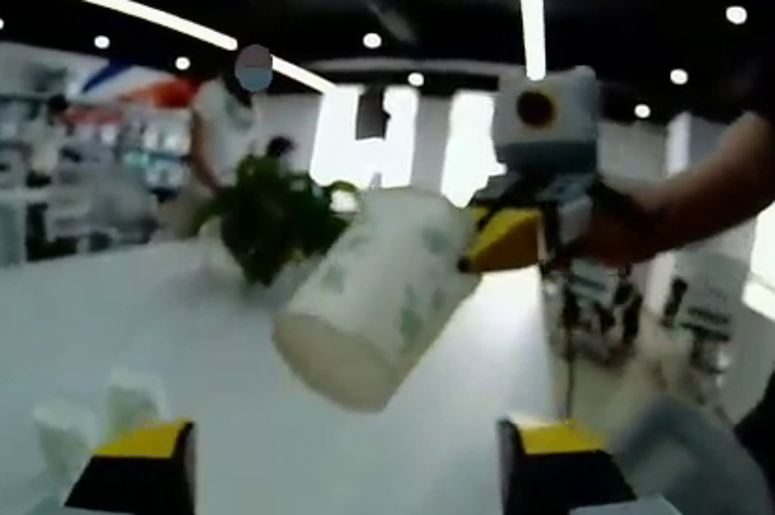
**In a depth visualization where nearer surfaces are drawn brighter, which would appear darker, the green plant or the paper cup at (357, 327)?
[A] the paper cup
[B] the green plant**
[B]

**For a time-of-flight sensor at the lens, would the paper cup or the green plant return its echo later? Select the paper cup or the green plant.
[A] the green plant
[B] the paper cup**
[A]

